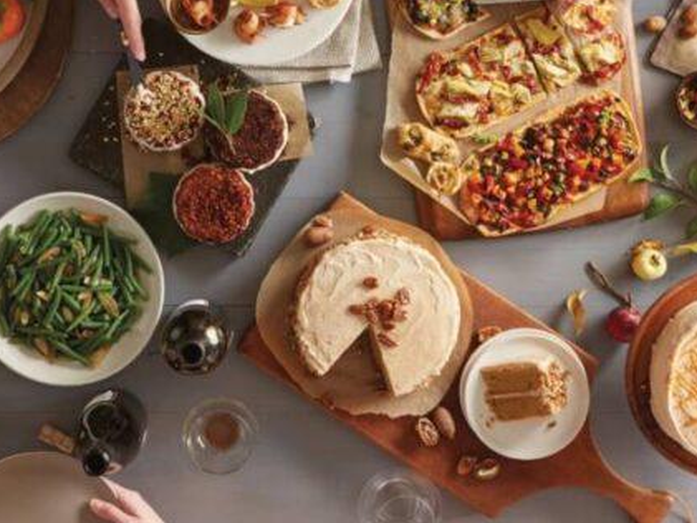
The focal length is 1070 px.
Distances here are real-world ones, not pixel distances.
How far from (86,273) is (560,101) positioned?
997 mm

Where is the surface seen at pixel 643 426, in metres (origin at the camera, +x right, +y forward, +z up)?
(0.57, 2.18, -0.32)

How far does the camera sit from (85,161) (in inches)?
82.0

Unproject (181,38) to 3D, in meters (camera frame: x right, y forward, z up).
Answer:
(-0.33, 2.09, 0.45)

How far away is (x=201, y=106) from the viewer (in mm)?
2031

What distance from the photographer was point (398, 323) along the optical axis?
2.08m

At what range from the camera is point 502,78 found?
2.16m

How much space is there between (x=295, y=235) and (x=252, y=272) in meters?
0.11

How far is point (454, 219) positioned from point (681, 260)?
0.47 m

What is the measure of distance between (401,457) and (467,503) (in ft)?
0.53

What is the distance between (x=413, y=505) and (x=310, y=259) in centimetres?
52

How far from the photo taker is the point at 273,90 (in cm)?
210

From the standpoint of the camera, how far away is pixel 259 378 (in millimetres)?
2147

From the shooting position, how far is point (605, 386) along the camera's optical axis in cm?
224

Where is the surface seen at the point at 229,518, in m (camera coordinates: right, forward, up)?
(-0.24, 2.15, -0.50)

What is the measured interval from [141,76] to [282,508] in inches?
35.4

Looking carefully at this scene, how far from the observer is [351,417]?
2144mm

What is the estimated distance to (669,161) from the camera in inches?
87.3
